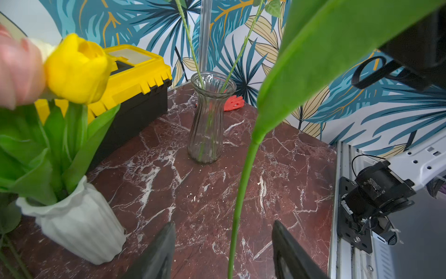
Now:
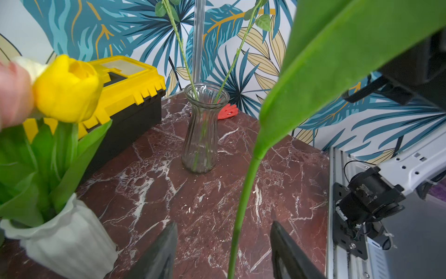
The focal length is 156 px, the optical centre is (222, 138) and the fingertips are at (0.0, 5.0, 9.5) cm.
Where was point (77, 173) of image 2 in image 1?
[87, 156]
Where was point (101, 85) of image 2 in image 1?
[110, 67]
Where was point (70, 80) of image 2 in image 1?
[79, 59]
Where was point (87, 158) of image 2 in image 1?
[97, 142]
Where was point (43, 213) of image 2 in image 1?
[56, 194]
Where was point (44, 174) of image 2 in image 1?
[56, 156]
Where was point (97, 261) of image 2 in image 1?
[107, 243]
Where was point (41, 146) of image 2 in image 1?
[53, 128]
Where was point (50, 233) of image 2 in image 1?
[63, 212]
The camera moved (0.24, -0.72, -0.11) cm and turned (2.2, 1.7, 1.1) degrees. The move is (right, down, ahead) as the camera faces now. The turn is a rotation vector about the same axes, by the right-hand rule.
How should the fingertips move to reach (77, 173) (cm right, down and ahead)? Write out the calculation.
Same point in image 1: (87, 156)
Lens distortion: small
Corrected for the turn = (87, 156) rotated by (-2.2, -1.7, -1.1) degrees = (78, 165)
Shift in y = 165 − 173 = -8 px, too small to triangulate
Depth by eye ≈ 15.5 cm
Right of the camera ≈ -14.5 cm
Down from the camera ≈ 3.2 cm
From the fingertips = (right, down, depth) − fingertips = (-14.5, 3.2, 15.5) − (0.0, 5.0, 9.5) = (-14.5, -1.8, 6.0) cm
Between the fingers? no
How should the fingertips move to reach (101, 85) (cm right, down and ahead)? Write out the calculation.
Same point in image 1: (110, 67)
Lens distortion: small, but non-square pixels can throw off triangulation
Depth by eye ≈ 12.0 cm
Right of the camera ≈ -9.4 cm
Down from the camera ≈ -3.8 cm
From the fingertips = (right, down, depth) − fingertips = (-9.4, -3.8, 12.0) − (0.0, 5.0, 9.5) = (-9.4, -8.8, 2.5) cm
Between the fingers? no
